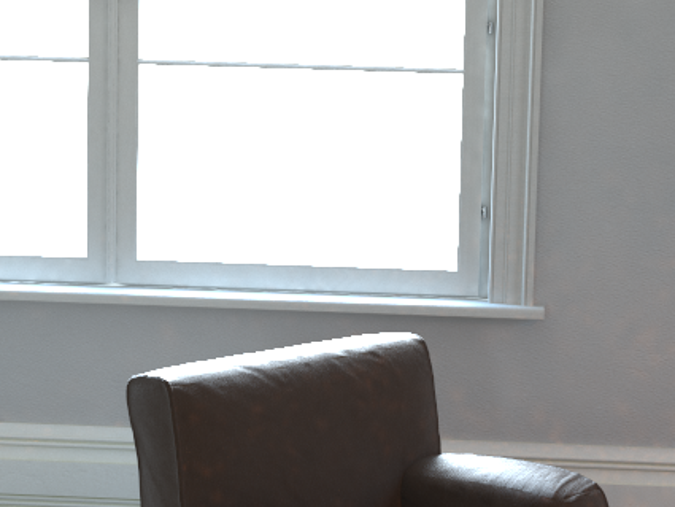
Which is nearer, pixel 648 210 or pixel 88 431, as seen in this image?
pixel 648 210

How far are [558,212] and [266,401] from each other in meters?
1.31

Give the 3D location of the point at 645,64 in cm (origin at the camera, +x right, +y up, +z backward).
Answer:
(90, 55, -403)

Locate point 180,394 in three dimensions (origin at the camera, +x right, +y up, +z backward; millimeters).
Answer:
(-333, -301, -3078)

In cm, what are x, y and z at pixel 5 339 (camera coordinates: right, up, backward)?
(-100, -26, -438)

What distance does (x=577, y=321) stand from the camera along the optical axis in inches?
164

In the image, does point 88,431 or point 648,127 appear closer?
point 648,127

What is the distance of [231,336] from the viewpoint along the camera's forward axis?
430 centimetres

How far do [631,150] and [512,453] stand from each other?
97cm

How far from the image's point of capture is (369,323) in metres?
4.24

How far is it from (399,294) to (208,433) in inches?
51.0

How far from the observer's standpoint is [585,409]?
4.19m

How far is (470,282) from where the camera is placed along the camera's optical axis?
422 centimetres

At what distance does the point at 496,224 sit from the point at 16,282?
148 centimetres

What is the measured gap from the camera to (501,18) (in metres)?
4.06

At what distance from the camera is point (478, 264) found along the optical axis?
4.21m

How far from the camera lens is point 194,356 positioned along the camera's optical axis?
4.32m

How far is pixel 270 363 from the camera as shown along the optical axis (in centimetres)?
326

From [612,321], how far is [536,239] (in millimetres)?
335

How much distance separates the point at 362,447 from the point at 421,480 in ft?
0.58
